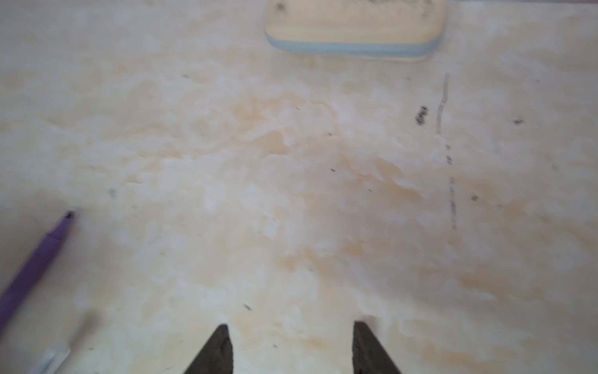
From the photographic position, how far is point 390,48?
10.16 inches

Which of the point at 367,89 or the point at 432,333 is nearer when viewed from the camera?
the point at 432,333

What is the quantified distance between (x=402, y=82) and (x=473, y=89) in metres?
0.064

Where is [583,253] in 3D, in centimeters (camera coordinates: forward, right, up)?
(19.6, 20.6, -4.5)

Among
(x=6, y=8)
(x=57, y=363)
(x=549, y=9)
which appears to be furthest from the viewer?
(x=6, y=8)

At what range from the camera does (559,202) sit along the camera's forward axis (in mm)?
211

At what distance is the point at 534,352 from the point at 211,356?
0.217 meters

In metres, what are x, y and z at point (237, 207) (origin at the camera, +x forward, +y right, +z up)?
(0.243, -0.057, -0.018)

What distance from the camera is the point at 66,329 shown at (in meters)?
0.221

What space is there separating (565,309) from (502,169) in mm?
102

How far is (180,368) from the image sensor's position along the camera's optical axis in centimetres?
20.0

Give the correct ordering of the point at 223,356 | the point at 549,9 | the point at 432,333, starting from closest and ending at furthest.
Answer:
the point at 223,356, the point at 432,333, the point at 549,9

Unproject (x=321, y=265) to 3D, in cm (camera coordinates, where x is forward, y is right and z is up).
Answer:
(21.5, 1.8, -6.0)

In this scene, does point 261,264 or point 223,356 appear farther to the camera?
point 261,264

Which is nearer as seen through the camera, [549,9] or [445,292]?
[445,292]

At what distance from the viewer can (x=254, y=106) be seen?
283 mm

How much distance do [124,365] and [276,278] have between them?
13.7 cm

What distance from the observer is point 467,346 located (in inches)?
7.25

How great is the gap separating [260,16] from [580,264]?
0.380m

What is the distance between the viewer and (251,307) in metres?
0.210

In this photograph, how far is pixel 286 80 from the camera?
290 millimetres

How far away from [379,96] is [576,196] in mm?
173

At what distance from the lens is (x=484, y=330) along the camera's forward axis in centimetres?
18.6
